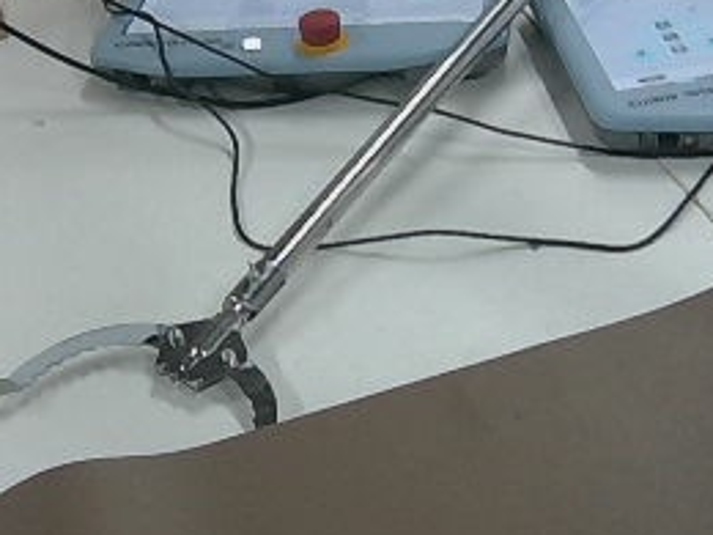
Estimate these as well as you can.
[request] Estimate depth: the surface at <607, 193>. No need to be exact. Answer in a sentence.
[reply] That's 746 millimetres.
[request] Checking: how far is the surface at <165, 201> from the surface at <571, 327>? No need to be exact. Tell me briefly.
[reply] 273 millimetres
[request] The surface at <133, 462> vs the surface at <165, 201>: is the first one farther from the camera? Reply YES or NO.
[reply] NO.
